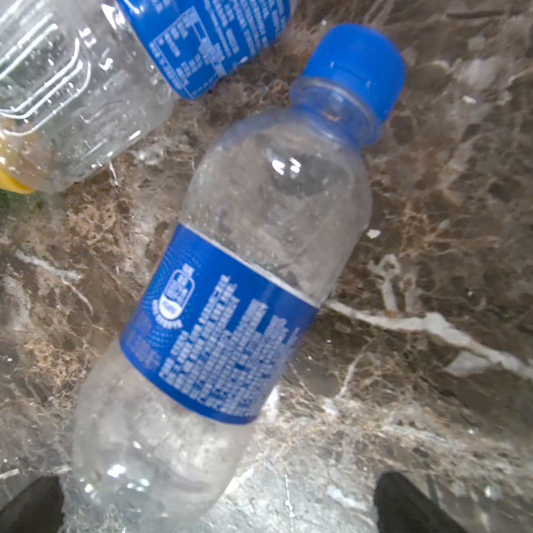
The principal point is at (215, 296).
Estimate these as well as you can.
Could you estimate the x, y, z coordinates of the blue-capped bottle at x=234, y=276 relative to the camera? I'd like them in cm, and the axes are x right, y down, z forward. (0.4, -0.6, 9.3)
